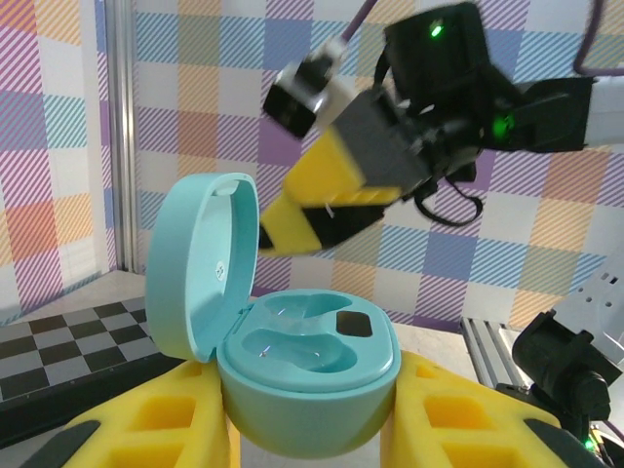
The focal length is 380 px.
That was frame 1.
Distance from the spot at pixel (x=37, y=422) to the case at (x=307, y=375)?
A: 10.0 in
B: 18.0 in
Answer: B
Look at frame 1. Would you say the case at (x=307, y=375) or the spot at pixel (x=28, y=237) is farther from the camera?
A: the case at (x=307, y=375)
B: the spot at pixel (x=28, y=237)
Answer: B
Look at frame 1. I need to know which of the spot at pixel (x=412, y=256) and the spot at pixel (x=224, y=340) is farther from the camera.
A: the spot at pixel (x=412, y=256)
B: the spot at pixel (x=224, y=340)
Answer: A
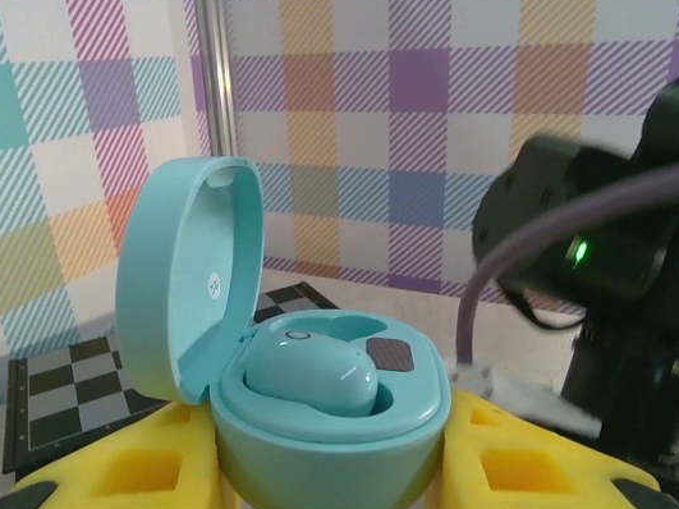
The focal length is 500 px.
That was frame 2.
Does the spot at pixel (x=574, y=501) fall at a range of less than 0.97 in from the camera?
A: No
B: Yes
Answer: A
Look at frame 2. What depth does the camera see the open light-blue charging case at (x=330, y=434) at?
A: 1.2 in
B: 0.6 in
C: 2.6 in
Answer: C
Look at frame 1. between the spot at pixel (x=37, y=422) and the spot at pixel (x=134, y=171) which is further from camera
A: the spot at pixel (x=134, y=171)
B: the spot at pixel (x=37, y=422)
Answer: A
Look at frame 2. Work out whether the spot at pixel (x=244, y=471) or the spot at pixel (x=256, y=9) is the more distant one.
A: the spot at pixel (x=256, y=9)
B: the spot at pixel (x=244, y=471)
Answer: A
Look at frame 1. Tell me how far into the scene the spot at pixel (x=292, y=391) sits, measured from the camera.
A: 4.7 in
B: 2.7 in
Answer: B
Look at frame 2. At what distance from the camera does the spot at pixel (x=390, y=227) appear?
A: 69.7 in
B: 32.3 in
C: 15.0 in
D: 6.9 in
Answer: B
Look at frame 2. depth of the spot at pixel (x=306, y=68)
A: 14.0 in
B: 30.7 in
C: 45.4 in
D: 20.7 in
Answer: B
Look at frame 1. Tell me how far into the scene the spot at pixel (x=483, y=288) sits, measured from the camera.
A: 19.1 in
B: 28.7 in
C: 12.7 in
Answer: B
